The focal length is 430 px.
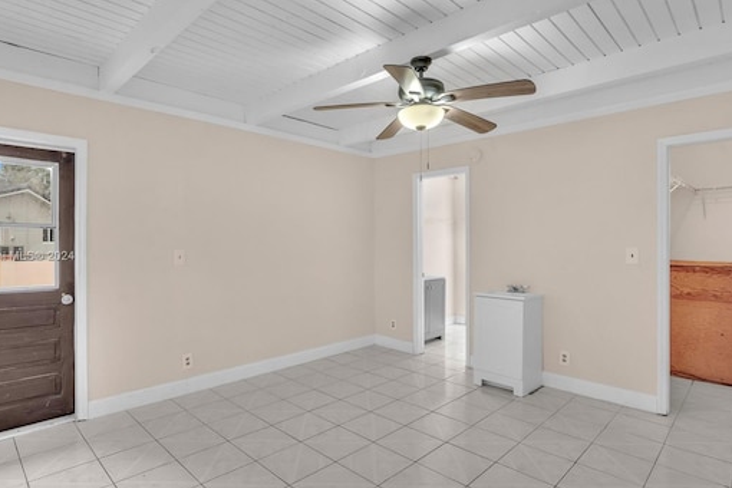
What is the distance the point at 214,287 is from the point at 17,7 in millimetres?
2402

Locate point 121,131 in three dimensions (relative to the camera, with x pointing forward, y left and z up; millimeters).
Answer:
(3386, 1962, 899)

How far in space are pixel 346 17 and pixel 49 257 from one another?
2706 millimetres

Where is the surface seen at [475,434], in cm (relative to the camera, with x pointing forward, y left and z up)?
(301, -77, -134)

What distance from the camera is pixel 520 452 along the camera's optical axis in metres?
2.74

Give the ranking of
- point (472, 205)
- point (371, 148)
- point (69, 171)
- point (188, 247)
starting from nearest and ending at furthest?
1. point (69, 171)
2. point (188, 247)
3. point (472, 205)
4. point (371, 148)

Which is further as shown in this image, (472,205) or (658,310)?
(472,205)

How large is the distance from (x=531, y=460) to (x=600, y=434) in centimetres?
73

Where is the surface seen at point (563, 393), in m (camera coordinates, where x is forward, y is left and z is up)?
(3.86, -1.76, -1.34)

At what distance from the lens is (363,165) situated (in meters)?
5.48

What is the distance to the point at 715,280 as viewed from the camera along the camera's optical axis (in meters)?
4.20

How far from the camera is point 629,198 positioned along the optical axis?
3608 millimetres

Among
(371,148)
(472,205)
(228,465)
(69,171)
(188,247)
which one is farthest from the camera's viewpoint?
(371,148)

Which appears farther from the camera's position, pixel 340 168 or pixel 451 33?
pixel 340 168

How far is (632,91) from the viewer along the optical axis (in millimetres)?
3565

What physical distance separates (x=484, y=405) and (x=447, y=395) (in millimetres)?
348

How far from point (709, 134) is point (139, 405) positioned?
486 centimetres

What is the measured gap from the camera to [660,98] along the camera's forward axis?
11.3ft

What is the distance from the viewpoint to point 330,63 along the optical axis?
332cm

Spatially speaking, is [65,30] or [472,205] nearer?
[65,30]

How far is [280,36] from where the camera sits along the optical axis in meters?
2.87

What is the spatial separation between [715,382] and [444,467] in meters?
3.21

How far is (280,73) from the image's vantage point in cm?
350
